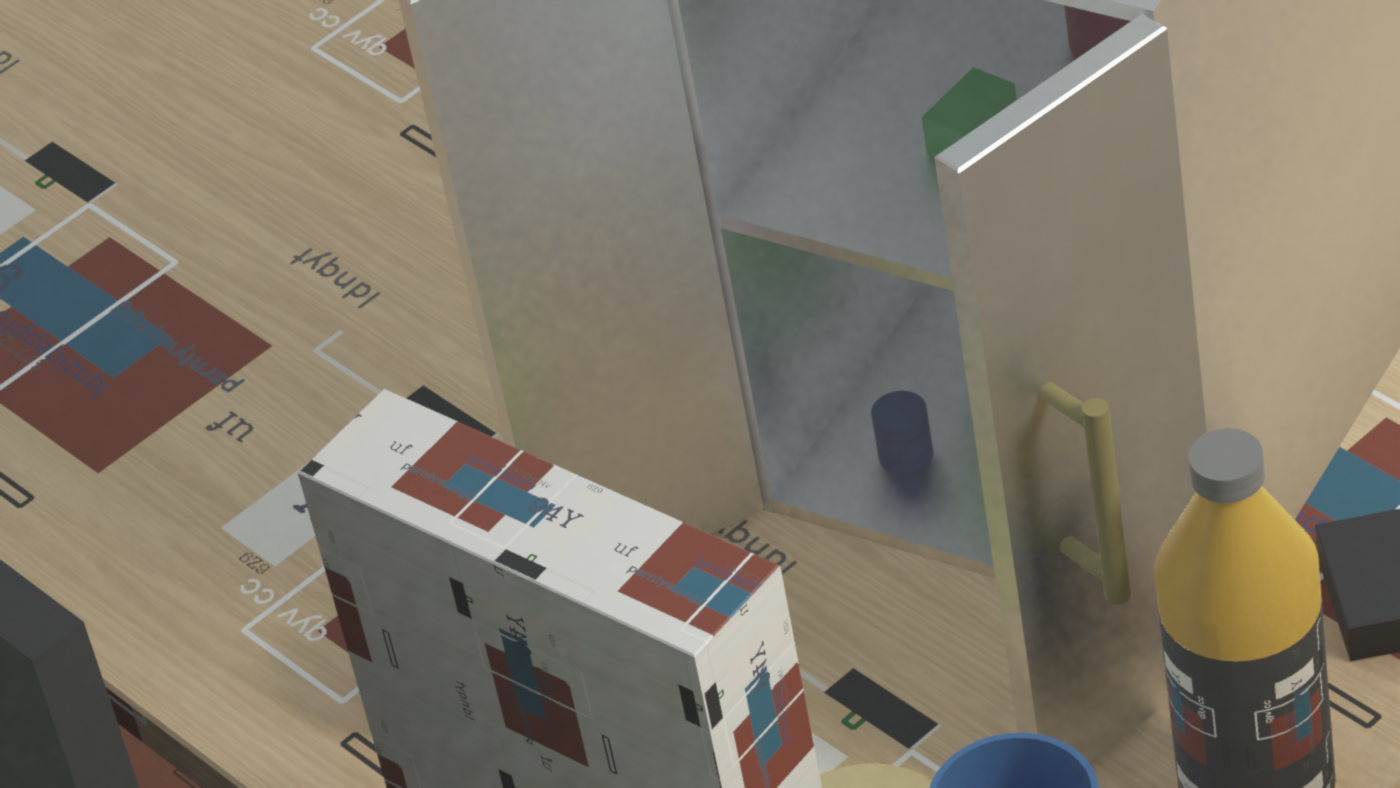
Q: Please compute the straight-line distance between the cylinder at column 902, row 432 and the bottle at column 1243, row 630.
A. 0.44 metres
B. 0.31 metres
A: B
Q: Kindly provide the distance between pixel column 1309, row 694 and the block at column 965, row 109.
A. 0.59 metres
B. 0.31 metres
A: B
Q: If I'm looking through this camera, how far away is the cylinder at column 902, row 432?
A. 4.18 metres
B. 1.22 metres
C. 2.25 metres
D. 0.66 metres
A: C
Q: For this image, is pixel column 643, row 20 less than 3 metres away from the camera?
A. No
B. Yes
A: B
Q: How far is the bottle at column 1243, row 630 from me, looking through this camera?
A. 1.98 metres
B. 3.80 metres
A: A
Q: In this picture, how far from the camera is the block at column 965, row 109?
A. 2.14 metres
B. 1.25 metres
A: A
